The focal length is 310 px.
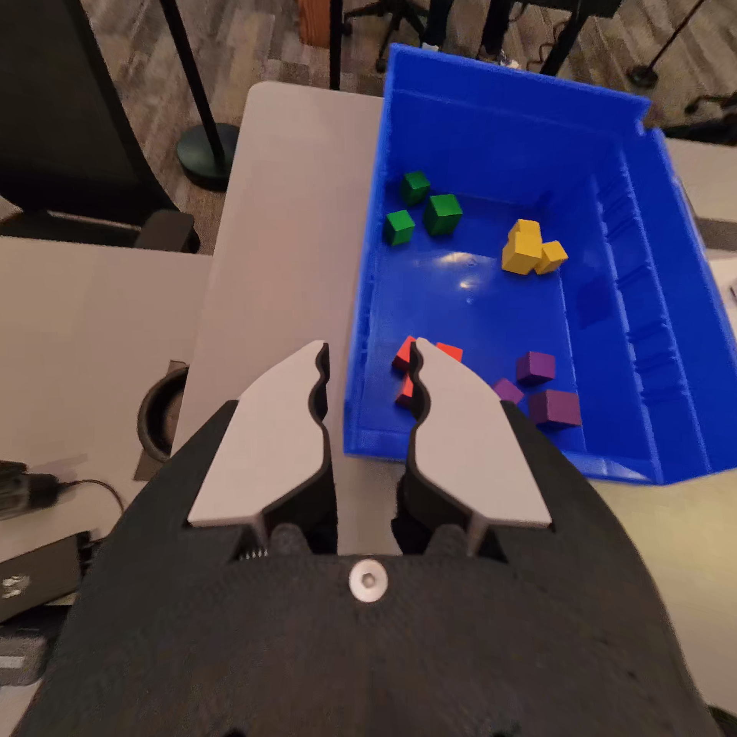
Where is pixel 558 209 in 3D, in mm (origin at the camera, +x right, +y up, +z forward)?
(199, 167, 324)

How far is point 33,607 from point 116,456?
0.192 meters

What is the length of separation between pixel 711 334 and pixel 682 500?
0.486 ft

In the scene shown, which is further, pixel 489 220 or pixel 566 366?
pixel 489 220

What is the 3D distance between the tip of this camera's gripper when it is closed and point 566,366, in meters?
0.215

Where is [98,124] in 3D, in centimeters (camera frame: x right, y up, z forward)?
(-55.4, 50.0, 63.5)

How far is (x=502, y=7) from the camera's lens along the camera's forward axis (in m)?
1.759

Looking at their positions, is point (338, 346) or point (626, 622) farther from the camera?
point (338, 346)

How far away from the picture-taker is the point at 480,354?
26.7 centimetres

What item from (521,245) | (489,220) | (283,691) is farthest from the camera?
(489,220)

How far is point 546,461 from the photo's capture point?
73mm

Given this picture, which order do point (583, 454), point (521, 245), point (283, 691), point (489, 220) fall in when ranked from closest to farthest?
point (283, 691)
point (583, 454)
point (521, 245)
point (489, 220)

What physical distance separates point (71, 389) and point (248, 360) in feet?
1.532

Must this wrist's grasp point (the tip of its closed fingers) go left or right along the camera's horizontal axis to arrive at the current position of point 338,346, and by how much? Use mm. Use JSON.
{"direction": "left", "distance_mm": 25}

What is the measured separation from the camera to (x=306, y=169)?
1.037 ft

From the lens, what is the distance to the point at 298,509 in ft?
0.222

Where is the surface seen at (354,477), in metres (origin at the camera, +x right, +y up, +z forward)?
(-0.010, -0.079, 0.225)

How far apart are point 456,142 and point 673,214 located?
0.179 m

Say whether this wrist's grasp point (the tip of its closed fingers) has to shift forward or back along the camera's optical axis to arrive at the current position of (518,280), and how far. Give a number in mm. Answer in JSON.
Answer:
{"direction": "forward", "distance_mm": 155}

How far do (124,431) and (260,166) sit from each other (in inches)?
17.68

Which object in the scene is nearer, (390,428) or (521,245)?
(390,428)

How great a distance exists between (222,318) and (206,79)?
7.587 feet

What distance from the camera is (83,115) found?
0.626 metres

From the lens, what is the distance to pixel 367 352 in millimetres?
234

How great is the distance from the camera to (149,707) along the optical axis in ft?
0.123

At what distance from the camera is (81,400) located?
0.498 meters

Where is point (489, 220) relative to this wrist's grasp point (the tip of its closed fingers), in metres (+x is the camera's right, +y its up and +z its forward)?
(0.125, 0.144, 0.179)
